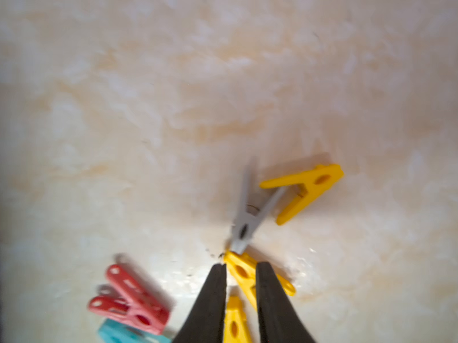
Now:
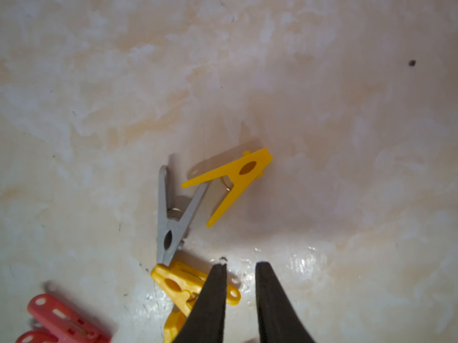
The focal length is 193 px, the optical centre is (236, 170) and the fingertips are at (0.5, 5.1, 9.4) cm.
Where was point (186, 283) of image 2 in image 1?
[254, 271]
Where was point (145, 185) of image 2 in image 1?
[223, 180]
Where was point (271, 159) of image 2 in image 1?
[342, 176]
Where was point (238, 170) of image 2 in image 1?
[313, 180]
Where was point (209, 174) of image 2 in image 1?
[287, 179]
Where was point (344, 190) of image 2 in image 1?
[394, 210]
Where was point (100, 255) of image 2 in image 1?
[171, 236]
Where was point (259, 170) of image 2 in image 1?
[331, 183]
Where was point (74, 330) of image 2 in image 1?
[143, 301]
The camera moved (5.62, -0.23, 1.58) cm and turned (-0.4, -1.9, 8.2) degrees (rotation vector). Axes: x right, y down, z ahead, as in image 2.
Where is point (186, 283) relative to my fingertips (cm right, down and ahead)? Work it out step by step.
Match in image 1: (254, 271)
Lens distortion: small
With the camera's turn undone = (254, 271) rotated by (0.4, 1.9, -8.2) degrees = (275, 266)
Parallax in x = 275 - 186 = 89 px
Pixels from centre = 275 - 236 = 39 px
Depth = (focal length × move right - pixels from centre × move ahead) / parallax = (193 × 5.62 - 39 × 1.58) / 89 = (1084.66 - 61.62) / 89 = 1023.04 / 89 = 11.5 cm
Right of the camera ≈ -3.0 cm
Down from the camera ≈ 6.3 cm
From the fingertips = (right, down, depth) - fingertips = (-3.0, 6.3, 11.5) - (0.5, 5.1, 9.4) = (-3.5, 1.2, 2.1) cm
If I closed now, would that point be between the fingertips? no
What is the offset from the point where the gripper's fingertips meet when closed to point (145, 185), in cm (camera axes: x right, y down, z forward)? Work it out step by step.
Match in image 1: (223, 180)
Lens distortion: small
With the camera's turn undone = (223, 180) rotated by (0.4, 1.9, -8.2) degrees = (231, 180)
Parallax in x = 231 - 145 = 86 px
Pixels from centre = 231 - 236 = -5 px
Depth = (focal length × move right - pixels from centre × move ahead) / parallax = (193 × 5.62 - (-5) × 1.58) / 86 = (1084.66 - (-7.9)) / 86 = 1092.56 / 86 = 12.7 cm
Right of the camera = (x - centre x) × depth / focal length = (145 - 236) × 12.7 / 193 = -6.0 cm
Down from the camera = (y - centre y) × depth / focal length = (185 - 170) × 12.7 / 193 = 1.0 cm
From the fingertips = (right, down, depth) - fingertips = (-6.0, 1.0, 12.7) - (0.5, 5.1, 9.4) = (-6.5, -4.1, 3.3) cm
If I closed now, would that point be between the fingertips? no
